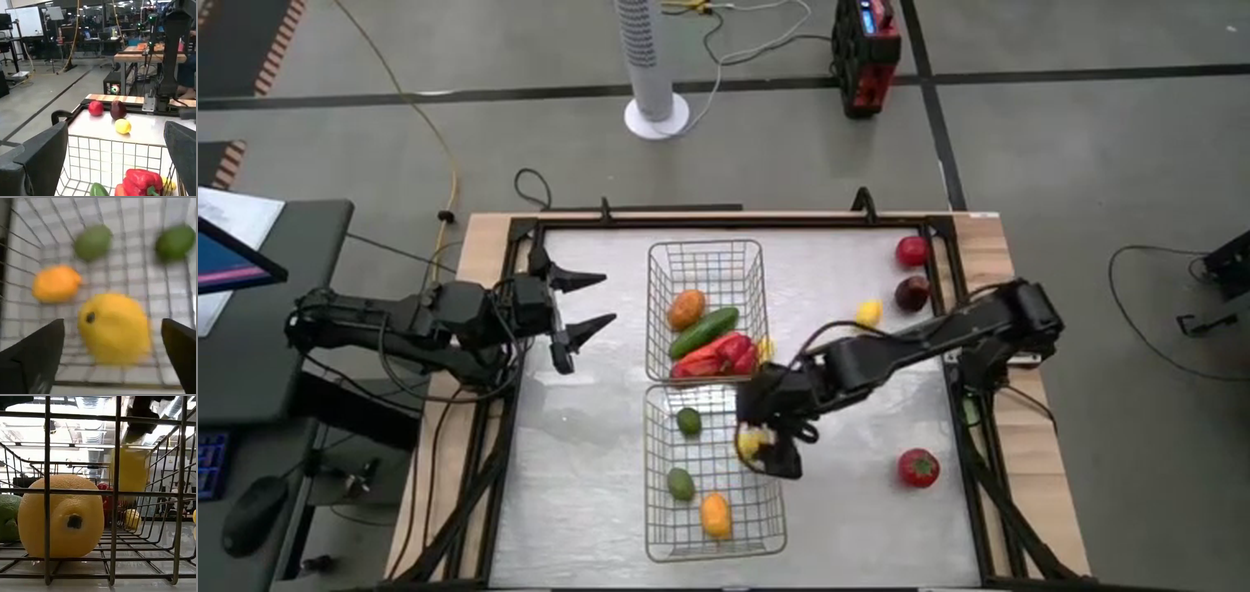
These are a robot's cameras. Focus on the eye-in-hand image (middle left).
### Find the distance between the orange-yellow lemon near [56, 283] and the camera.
The camera is 0.227 metres from the orange-yellow lemon near [56, 283].

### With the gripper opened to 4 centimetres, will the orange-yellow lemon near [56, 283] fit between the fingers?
No

